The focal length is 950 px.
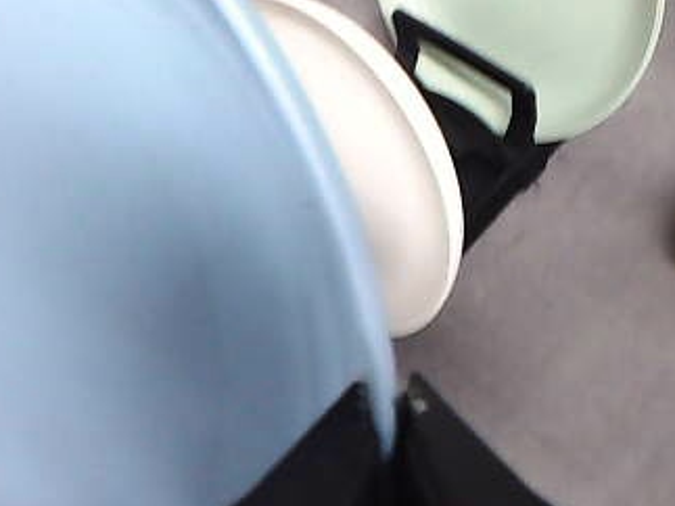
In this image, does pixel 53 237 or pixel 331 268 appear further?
pixel 53 237

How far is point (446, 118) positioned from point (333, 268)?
0.454 meters

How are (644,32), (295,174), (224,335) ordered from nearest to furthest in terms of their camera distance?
(295,174), (224,335), (644,32)

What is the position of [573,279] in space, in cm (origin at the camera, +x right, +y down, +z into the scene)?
(13.9, 1.5, 55.1)

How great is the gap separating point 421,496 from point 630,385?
17.48 inches

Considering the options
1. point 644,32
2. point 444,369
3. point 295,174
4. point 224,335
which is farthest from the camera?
point 444,369

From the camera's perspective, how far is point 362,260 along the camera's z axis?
0.129 m

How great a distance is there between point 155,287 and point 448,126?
42.7 centimetres

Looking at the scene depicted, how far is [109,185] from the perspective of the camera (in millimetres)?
166

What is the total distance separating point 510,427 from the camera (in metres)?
0.524

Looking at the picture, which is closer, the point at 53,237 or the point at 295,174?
the point at 295,174

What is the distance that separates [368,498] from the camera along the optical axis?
10.8 centimetres

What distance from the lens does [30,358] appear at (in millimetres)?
186

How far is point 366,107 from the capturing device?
476mm

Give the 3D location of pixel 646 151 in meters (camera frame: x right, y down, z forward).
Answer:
(0.190, -0.062, 0.572)

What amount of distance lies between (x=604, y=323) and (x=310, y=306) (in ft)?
1.370

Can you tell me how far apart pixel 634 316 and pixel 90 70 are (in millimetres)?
432

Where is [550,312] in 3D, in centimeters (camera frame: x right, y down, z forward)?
(12.4, 3.5, 54.6)

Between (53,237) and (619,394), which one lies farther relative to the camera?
(619,394)

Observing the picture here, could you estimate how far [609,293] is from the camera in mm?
541

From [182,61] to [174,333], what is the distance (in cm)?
4.9

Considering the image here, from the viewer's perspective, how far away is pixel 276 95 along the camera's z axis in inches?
4.99

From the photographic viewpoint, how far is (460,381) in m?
0.543
